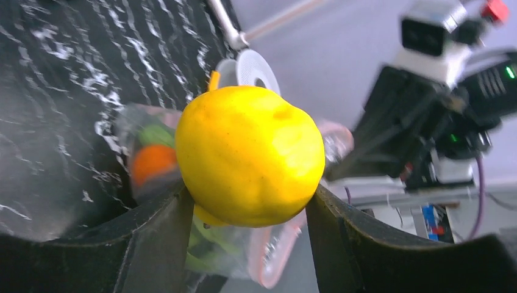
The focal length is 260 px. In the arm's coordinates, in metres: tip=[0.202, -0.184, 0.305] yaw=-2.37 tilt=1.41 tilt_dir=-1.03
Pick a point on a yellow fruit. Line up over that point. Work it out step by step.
Yellow fruit: at (250, 152)
Spot straight below the gripper: (42, 221)
Error right in the picture ~ -0.038 m, after correcting for the viewing angle (in raw pixels, the point is right of the landing spot)
Error up in the picture ~ -0.003 m
Picture right, in the arm's axes = (cos(yaw), sin(yaw)) = (cos(-2.37), sin(-2.37)) = (-0.717, -0.697)
Picture up, in the arm's axes = (-sin(yaw), cos(yaw)) = (0.697, -0.717)
Move = error right * picture right + error up * picture up = -0.038 * (-0.717, -0.697) + (-0.003) * (0.697, -0.717) = (0.025, 0.029) m
Goal = tip + move = (0.202, -0.184) + (0.025, 0.029) = (0.227, -0.155) m
Length of the move = sqrt(0.025**2 + 0.029**2) = 0.038 m
Lined up before the move (within 0.02 m)? 0.038 >= 0.02, so no
